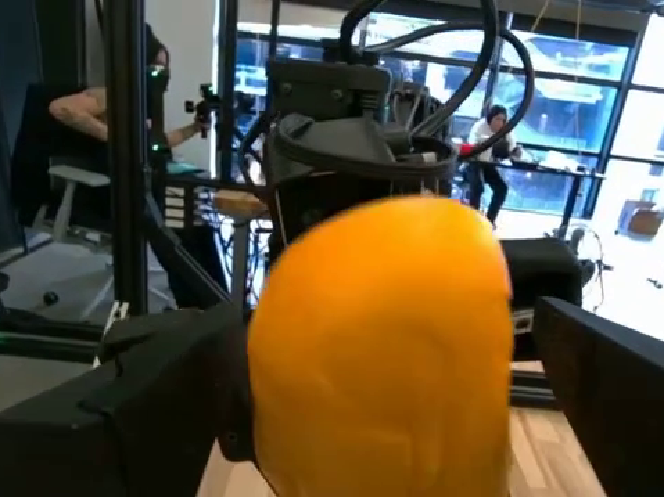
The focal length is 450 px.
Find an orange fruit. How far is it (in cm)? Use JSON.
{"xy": [381, 330], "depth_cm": 7.0}
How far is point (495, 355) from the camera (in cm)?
7.4
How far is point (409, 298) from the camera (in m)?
0.070
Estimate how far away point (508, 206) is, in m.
4.088
